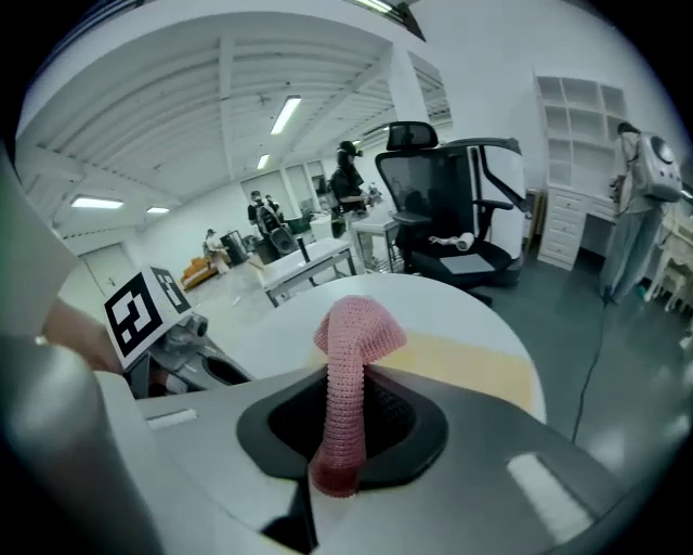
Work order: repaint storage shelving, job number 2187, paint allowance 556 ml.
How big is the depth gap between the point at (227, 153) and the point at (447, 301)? 2.20 m
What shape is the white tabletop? Round
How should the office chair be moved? Take the loose items off its seat first, then push it slowly by its back.
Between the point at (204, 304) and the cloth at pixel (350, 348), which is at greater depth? the point at (204, 304)
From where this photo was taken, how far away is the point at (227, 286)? 3.42 m
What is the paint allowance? The paint allowance is 556 ml.
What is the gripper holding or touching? It is holding a pink, textured piece of fabric.
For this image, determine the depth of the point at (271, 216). 2.45 m
